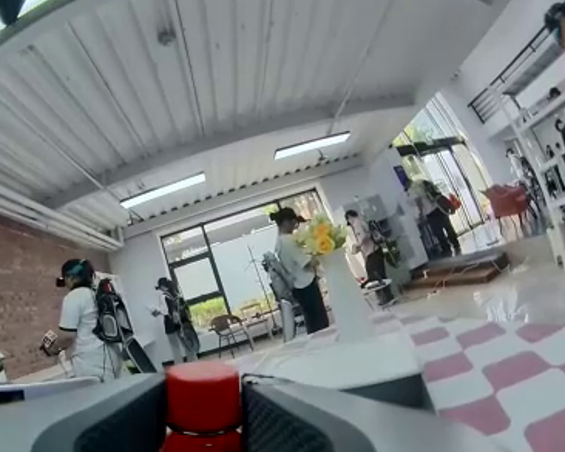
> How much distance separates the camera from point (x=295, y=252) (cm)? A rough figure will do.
209 cm.
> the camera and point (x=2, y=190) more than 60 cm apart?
Yes.
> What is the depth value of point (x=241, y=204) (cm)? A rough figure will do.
468 cm.
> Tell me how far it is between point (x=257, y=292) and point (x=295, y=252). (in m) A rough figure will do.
2.60 m.
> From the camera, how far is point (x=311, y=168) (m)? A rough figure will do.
5.17 m.
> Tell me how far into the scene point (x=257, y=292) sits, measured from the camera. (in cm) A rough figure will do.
440 cm.
